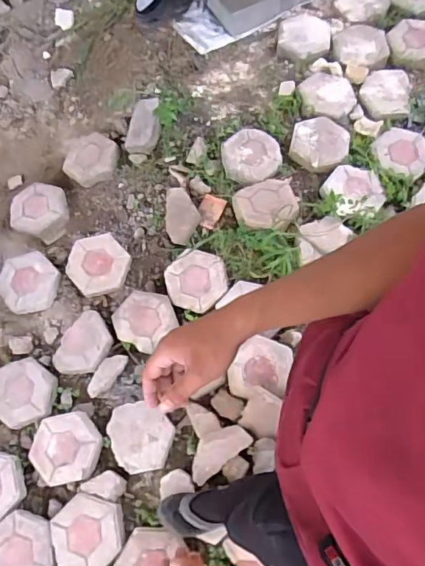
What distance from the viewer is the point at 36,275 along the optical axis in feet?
5.182

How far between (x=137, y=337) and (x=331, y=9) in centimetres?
158.2

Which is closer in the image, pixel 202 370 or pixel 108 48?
pixel 202 370

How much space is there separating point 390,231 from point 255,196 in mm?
1168

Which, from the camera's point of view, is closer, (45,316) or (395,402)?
(395,402)

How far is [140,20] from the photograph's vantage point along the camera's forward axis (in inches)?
74.15

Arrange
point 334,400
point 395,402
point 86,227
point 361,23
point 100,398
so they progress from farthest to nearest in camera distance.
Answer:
1. point 361,23
2. point 86,227
3. point 100,398
4. point 334,400
5. point 395,402

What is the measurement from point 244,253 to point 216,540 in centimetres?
84.4

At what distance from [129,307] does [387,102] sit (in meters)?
1.233

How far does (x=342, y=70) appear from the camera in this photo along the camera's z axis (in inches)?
73.01

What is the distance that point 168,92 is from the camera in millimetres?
1788

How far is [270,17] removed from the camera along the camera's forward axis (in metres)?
1.995

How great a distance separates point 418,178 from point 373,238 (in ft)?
4.529

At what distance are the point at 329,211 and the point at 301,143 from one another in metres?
0.298

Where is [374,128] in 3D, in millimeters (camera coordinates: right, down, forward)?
(601, -575, 1790)

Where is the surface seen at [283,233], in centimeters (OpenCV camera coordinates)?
(22.9, -16.3, 155.6)

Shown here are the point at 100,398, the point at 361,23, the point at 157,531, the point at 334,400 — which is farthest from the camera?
the point at 361,23

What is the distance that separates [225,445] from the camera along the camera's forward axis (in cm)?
140.0

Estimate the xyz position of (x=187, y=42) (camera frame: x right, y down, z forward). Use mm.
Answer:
(-100, -966, 1907)

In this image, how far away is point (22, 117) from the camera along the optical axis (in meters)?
1.894

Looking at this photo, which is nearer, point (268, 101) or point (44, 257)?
point (44, 257)

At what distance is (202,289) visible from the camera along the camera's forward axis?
154.7 cm

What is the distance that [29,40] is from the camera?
197.3 centimetres
